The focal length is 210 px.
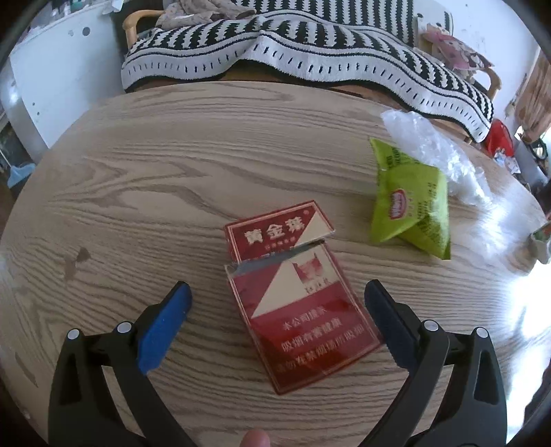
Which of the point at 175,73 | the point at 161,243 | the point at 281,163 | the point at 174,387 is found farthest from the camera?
the point at 175,73

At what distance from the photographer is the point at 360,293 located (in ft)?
0.391

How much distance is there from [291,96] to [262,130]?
0.280ft

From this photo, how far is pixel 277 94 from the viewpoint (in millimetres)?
231

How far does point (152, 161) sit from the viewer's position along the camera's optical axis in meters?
0.168

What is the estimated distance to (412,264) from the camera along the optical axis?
5.08 inches

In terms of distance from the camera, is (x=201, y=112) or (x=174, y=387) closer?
(x=174, y=387)

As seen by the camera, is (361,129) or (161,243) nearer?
(161,243)

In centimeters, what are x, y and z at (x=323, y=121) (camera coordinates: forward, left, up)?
(20.5, -5.0, 11.0)

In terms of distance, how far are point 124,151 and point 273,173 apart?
0.551 ft

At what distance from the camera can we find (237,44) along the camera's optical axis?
0.496m

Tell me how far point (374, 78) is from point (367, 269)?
28.54 inches

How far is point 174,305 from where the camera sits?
3.53 inches

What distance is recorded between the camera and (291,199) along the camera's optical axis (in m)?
0.151

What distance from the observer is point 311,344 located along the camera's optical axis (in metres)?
0.082

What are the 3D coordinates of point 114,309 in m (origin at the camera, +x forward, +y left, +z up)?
(0.103, 0.109, -0.058)

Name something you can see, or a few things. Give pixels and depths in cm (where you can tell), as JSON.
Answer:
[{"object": "wood-grain tabletop", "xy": [145, 179], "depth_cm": 15.7}, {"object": "green snack wrapper", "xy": [412, 203], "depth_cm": 10.5}, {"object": "red cigarette pack", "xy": [300, 303], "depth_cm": 9.2}, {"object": "crumpled clear plastic bag", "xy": [430, 144]}]

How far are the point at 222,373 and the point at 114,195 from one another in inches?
6.64
